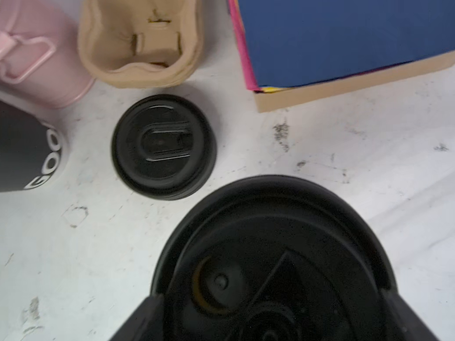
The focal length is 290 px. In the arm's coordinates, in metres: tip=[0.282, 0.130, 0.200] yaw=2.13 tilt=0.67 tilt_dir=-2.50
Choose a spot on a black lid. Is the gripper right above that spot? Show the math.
Black lid: at (164, 140)
Going straight down, the gripper lands at: (270, 311)
Offset right in the picture ≈ -0.103 m
Offset up in the picture ≈ 0.083 m
Picture right, in the arm's axes = (cos(yaw), sin(yaw)) = (cos(2.13), sin(2.13)) = (-0.531, 0.848)
Picture up, in the arm's axes = (-sin(yaw), cos(yaw)) = (-0.848, -0.531)
Move = offset right · picture right + offset up · picture up = -0.103 · (-0.531, 0.848) + 0.083 · (-0.848, -0.531) = (-0.016, -0.131) m
New position = tip + move = (0.282, 0.130) + (-0.016, -0.131) = (0.266, -0.001) m
Length of the move = √((-0.016)² + (-0.131)²) = 0.132 m
Lined up (within 0.02 m)? 0.132 ≥ 0.02, so no
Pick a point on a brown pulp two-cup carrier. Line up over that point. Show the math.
Brown pulp two-cup carrier: at (141, 24)
Going straight down, the gripper lands at: (270, 311)
Offset right in the picture ≈ -0.144 m
Offset up in the picture ≈ 0.200 m
Picture right, in the arm's axes = (cos(yaw), sin(yaw)) = (cos(2.13), sin(2.13)) = (-0.531, 0.848)
Picture up, in the arm's axes = (-sin(yaw), cos(yaw)) = (-0.848, -0.531)
Move = offset right · picture right + offset up · picture up = -0.144 · (-0.531, 0.848) + 0.200 · (-0.848, -0.531) = (-0.093, -0.228) m
New position = tip + move = (0.282, 0.130) + (-0.093, -0.228) = (0.189, -0.098) m
Length of the move = √((-0.093)² + (-0.228)²) = 0.246 m
Lined up already (within 0.02 m)? 0.246 ≥ 0.02, so no
